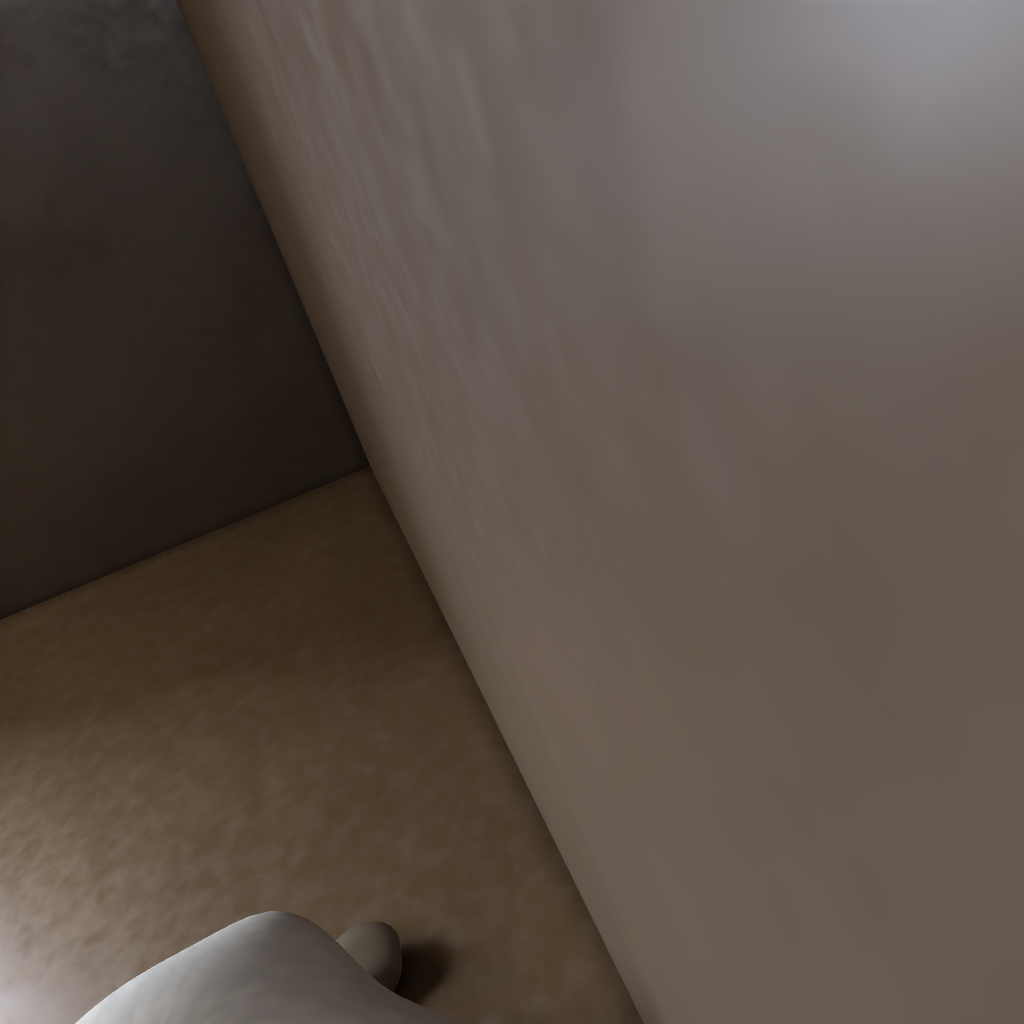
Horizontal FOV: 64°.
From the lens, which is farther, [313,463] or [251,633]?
[313,463]

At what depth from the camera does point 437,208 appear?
0.293 m

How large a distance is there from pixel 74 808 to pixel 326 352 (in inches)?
44.93

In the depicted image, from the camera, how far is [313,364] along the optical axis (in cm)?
230.6

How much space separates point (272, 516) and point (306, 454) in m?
0.208

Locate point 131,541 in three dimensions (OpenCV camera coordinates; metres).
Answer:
(-1.092, 0.085, 2.367)

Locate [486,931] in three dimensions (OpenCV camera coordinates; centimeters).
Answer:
(-3.9, 64.7, 127.2)

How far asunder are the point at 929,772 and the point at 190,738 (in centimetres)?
185.7

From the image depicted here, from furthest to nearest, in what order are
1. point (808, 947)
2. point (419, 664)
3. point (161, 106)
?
1. point (161, 106)
2. point (419, 664)
3. point (808, 947)

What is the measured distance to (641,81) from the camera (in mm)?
129

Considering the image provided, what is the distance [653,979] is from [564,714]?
342 millimetres

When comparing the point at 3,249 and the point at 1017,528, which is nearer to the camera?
the point at 1017,528

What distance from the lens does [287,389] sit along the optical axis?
2315 mm

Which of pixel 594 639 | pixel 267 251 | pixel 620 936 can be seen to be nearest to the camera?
pixel 594 639

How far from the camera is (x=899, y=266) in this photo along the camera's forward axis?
0.306 ft

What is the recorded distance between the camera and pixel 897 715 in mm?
135

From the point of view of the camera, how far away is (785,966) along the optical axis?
0.891 ft

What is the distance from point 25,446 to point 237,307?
2.152ft

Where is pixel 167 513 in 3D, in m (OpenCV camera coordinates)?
(-0.988, 0.004, 2.365)

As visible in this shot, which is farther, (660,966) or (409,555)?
(409,555)

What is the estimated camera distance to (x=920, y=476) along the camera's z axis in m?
0.105

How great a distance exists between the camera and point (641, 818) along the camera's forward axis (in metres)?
0.425

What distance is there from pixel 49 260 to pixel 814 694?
2230 mm
